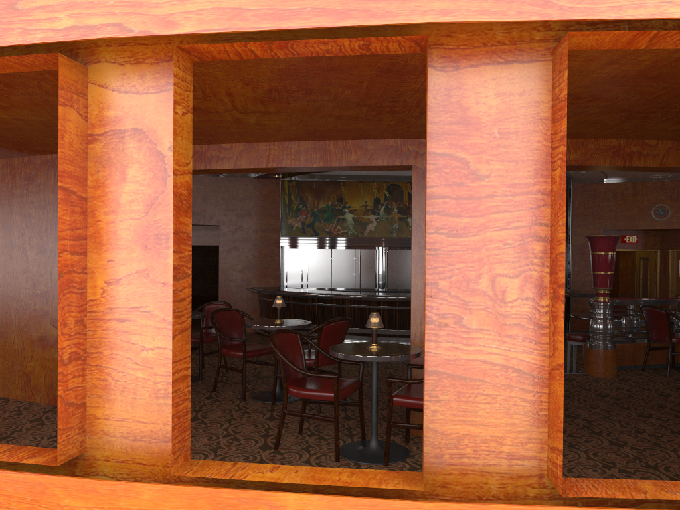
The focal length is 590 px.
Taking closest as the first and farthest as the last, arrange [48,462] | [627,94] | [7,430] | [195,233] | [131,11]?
[131,11], [48,462], [627,94], [7,430], [195,233]

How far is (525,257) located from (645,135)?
9.60ft

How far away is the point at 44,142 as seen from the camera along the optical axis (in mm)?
4712

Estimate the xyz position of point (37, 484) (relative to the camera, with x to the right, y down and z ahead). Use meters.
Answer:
(-1.03, 0.75, 2.01)

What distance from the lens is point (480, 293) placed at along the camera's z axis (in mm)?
2000

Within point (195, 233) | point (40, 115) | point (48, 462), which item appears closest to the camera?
point (48, 462)

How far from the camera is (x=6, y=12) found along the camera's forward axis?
2.02 m

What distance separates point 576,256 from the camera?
13.9 m

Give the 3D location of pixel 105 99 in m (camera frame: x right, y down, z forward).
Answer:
(-0.87, -0.61, 2.18)

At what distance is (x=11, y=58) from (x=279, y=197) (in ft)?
38.3

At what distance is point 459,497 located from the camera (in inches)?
79.2

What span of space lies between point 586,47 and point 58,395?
2.15 meters

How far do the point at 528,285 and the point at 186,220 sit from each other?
3.95 feet

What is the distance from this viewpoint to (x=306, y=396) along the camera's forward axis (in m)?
3.99

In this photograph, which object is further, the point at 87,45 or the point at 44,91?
the point at 44,91

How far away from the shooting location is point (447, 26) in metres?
2.00

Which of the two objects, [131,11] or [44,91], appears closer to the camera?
[131,11]

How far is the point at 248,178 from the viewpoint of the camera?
531 inches

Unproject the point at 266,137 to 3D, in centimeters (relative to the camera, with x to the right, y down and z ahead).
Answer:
(-55, -95, 443)

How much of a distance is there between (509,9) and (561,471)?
56.2 inches

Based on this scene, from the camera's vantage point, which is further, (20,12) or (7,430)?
(7,430)

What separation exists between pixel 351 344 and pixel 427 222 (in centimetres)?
238

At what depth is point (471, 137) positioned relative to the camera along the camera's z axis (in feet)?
6.56
